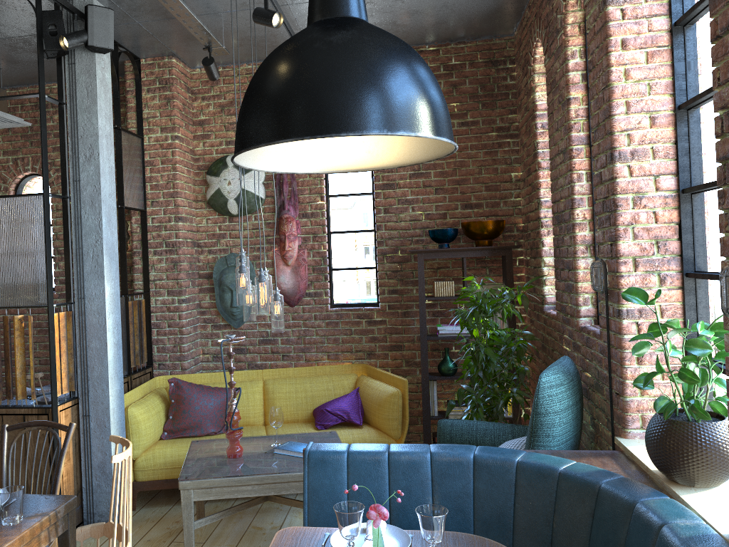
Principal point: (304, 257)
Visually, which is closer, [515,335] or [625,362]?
[625,362]

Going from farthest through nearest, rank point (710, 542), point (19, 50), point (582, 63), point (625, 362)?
point (19, 50), point (582, 63), point (625, 362), point (710, 542)

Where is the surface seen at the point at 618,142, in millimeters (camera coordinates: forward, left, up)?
(2622, -1308, 478)

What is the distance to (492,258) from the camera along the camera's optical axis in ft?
16.3

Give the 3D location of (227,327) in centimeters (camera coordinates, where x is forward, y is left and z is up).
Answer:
(534, 66, -60)

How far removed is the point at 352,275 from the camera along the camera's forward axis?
5.28m

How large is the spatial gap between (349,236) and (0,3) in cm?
301

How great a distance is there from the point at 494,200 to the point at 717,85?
3.29 meters

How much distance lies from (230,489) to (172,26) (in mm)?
3127

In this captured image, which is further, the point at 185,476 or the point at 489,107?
the point at 489,107

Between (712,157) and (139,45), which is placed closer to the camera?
(712,157)

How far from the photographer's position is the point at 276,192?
5197 mm

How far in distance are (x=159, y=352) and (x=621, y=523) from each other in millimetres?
3760

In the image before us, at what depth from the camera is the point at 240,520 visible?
3.97m

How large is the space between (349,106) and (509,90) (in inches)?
163

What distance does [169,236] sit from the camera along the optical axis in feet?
16.6

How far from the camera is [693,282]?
2.56m

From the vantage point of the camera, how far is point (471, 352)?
3.77 meters

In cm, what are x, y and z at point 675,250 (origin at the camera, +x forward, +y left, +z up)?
(258, -153, 3)

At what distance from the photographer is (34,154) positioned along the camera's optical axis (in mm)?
5668

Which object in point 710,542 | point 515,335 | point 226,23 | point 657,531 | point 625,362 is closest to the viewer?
point 710,542

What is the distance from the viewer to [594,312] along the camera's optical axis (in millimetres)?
3319

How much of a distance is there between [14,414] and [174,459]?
1.07 metres
